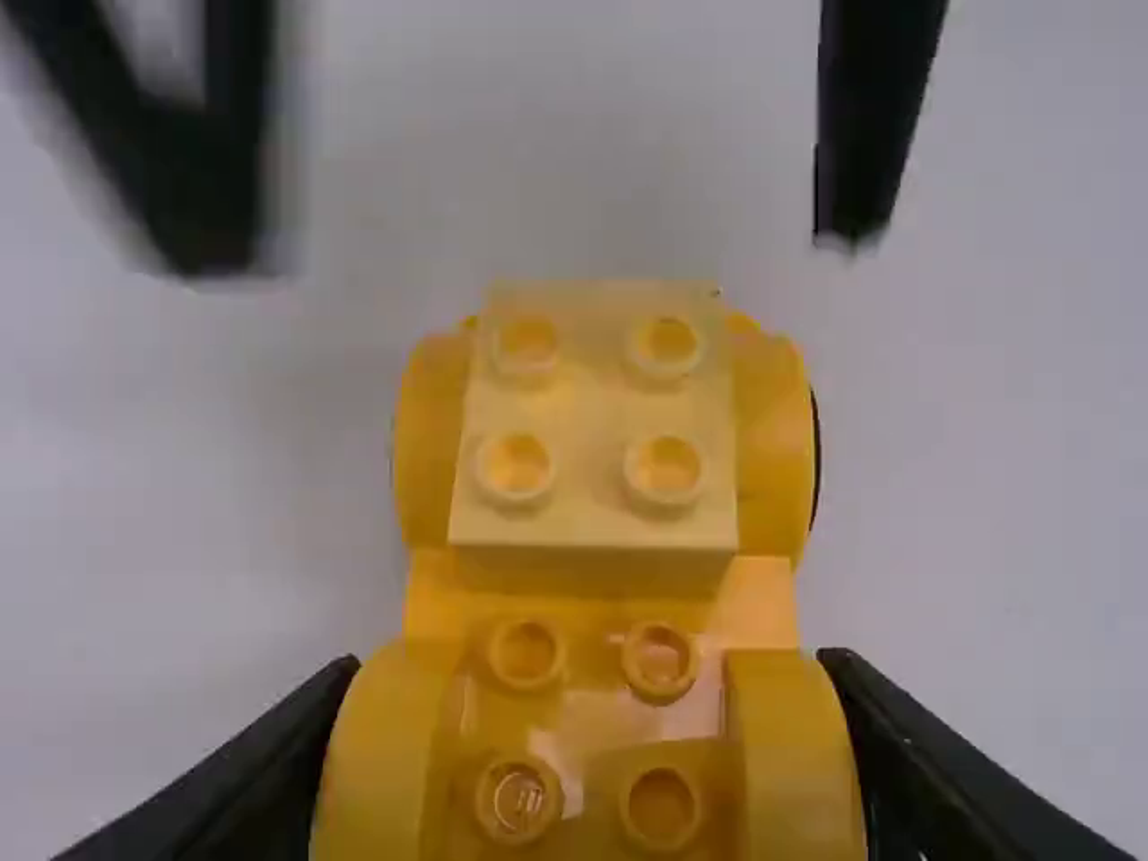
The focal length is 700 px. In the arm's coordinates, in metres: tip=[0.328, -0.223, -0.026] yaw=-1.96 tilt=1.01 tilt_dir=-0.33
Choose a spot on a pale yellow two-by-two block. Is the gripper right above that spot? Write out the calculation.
Pale yellow two-by-two block: at (592, 413)
Spot straight below the gripper: (592, 691)
Error right in the image ~ 0.003 m
Error up in the image ~ 0.025 m
Image right, in the arm's axes = (cos(yaw), sin(yaw)) = (cos(-1.96), sin(-1.96)) = (-0.379, -0.925)
Image up, in the arm's axes = (-sin(yaw), cos(yaw)) = (0.925, -0.379)
Move = error right * image right + error up * image up = 0.003 * (-0.379, -0.925) + 0.025 * (0.925, -0.379) = (0.022, -0.012) m
New position = tip + move = (0.328, -0.223) + (0.022, -0.012) = (0.350, -0.235) m
Distance to move = sqrt(0.022**2 + (-0.012)**2) = 0.025 m
Lined up (within 0.02 m)? 0.025 >= 0.02, so no
